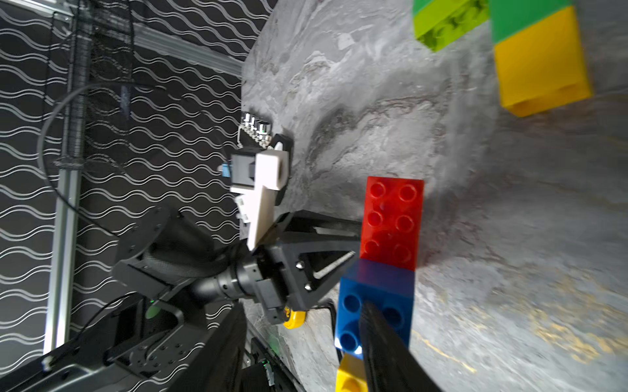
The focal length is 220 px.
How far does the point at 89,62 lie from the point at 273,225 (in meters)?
0.669

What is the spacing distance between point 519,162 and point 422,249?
9.4cm

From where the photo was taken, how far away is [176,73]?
666 millimetres

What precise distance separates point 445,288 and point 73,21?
860 mm

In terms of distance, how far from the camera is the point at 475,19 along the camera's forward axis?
16.8 cm

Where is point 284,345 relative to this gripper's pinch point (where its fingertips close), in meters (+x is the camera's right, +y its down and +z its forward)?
(-0.038, 0.219, 0.319)

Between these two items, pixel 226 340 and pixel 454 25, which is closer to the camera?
pixel 226 340

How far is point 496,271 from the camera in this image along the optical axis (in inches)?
6.21

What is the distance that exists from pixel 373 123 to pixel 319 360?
0.318 metres

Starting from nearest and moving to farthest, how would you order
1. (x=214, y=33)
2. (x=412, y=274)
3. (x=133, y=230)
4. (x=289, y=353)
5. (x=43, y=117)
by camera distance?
(x=412, y=274), (x=133, y=230), (x=289, y=353), (x=43, y=117), (x=214, y=33)

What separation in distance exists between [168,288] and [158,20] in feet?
2.273

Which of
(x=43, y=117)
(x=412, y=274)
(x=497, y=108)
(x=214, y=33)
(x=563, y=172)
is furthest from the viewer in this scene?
(x=214, y=33)

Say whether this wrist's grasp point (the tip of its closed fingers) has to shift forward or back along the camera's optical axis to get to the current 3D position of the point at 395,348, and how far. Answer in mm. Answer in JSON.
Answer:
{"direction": "back", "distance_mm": 27}

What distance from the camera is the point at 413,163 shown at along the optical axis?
212 mm

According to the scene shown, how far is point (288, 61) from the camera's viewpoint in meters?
0.435

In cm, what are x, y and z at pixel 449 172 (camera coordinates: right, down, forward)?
(12.3, -1.5, 18.5)

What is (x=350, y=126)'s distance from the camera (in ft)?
0.935

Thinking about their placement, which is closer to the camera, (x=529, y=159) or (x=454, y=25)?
(x=529, y=159)

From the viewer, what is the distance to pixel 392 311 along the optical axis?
91 millimetres

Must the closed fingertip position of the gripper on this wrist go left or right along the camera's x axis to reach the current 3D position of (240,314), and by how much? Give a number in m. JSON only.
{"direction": "left", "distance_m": 0.026}

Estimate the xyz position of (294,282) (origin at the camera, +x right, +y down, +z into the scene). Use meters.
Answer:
(-0.009, 0.074, 0.194)

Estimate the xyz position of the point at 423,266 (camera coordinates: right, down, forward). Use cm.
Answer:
(10.9, 6.4, 20.1)

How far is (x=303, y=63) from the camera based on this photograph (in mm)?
387

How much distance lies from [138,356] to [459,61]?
380 mm

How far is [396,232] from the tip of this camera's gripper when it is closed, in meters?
0.066

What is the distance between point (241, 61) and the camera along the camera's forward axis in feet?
2.442

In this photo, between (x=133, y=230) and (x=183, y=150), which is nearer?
(x=133, y=230)
